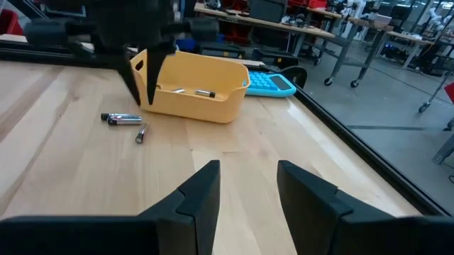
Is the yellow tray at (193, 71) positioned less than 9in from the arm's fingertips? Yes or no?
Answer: No.
